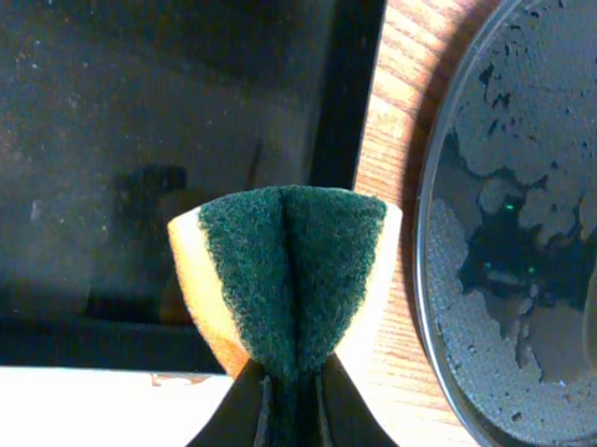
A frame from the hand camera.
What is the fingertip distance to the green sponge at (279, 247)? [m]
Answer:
0.029 metres
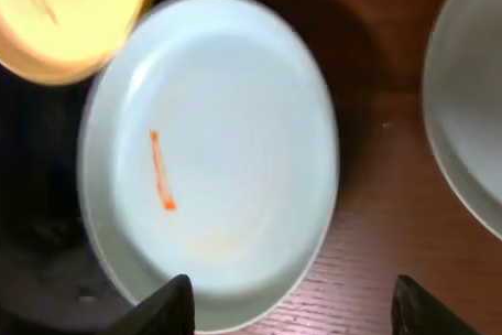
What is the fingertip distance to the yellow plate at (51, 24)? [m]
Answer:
0.260 metres
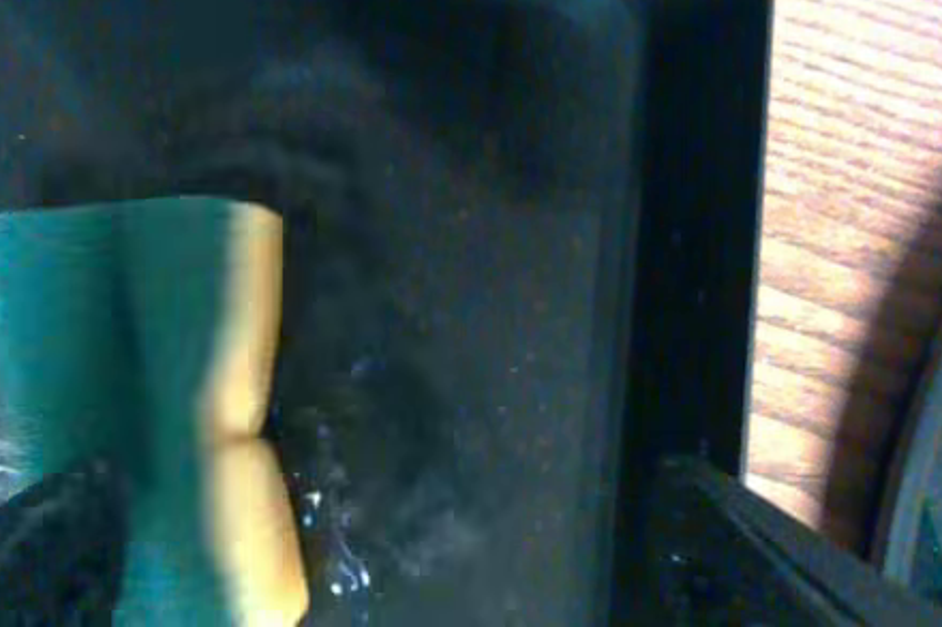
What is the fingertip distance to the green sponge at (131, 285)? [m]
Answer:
0.058 metres
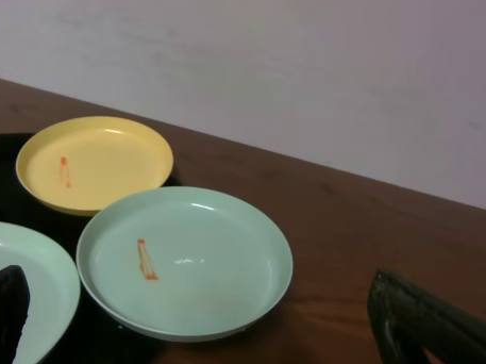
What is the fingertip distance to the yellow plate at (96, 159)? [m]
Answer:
0.369 metres
